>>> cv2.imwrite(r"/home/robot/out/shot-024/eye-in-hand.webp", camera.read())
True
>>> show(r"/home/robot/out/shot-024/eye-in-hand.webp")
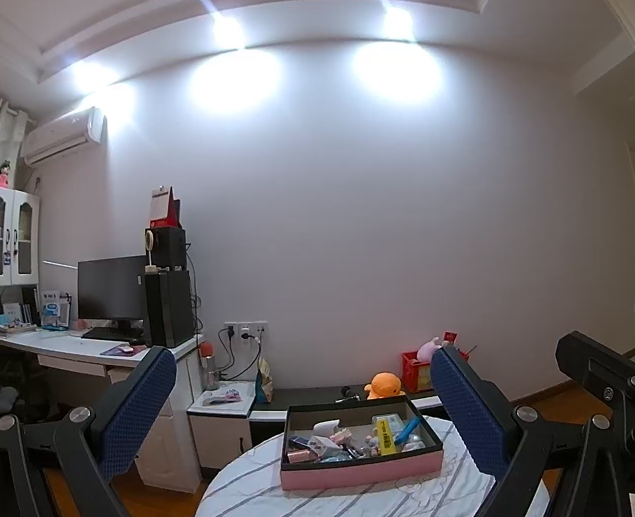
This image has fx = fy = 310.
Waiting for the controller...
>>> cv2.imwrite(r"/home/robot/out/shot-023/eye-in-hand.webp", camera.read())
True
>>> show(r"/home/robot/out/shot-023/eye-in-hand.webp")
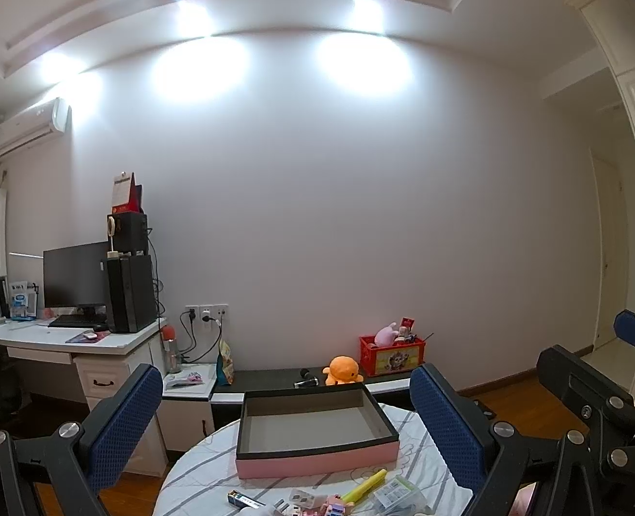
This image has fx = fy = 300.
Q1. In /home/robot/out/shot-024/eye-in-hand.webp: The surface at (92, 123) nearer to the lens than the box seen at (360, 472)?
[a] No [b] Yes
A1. a

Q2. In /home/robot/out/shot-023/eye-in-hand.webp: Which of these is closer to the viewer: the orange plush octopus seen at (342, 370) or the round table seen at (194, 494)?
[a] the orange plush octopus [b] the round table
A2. b

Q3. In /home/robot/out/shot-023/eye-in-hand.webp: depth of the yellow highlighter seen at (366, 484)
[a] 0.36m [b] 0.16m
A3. a

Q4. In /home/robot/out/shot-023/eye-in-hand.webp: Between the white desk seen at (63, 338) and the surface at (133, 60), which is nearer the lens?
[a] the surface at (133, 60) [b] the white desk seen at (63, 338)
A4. b

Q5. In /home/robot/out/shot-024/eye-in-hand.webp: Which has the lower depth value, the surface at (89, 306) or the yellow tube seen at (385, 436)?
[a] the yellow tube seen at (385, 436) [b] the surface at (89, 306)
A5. a

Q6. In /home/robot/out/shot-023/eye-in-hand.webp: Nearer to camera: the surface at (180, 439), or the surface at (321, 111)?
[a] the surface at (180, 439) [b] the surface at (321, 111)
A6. a

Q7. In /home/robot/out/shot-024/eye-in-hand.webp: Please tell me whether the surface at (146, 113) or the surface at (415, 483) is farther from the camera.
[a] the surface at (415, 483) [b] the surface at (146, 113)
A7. b

